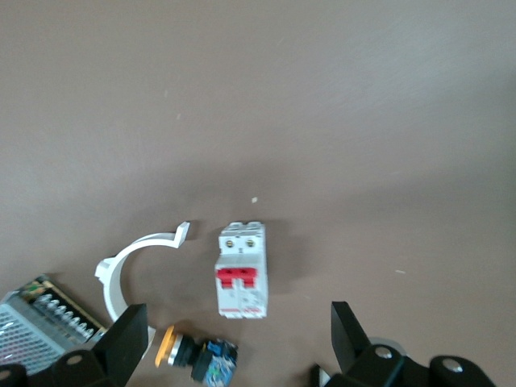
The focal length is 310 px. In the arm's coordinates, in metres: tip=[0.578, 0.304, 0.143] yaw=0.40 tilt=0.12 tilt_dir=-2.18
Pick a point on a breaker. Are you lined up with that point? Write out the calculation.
Breaker: at (240, 266)
Going straight down, the gripper lands at: (258, 243)
Error right in the picture ~ -0.012 m
Error up in the picture ~ -0.012 m
Picture right, in the arm's axes = (cos(yaw), sin(yaw)) = (cos(0.40), sin(0.40)) = (0.921, 0.389)
Picture up, in the arm's axes = (-sin(yaw), cos(yaw)) = (-0.389, 0.921)
Move = error right * picture right + error up * picture up = -0.012 * (0.921, 0.389) + (-0.012) * (-0.389, 0.921) = (-0.006, -0.016) m
New position = tip + move = (0.578, 0.304) + (-0.006, -0.016) = (0.572, 0.288) m
Length of the move = sqrt((-0.006)**2 + (-0.016)**2) = 0.017 m
Lined up (within 0.02 m)? 0.017 < 0.02, so yes
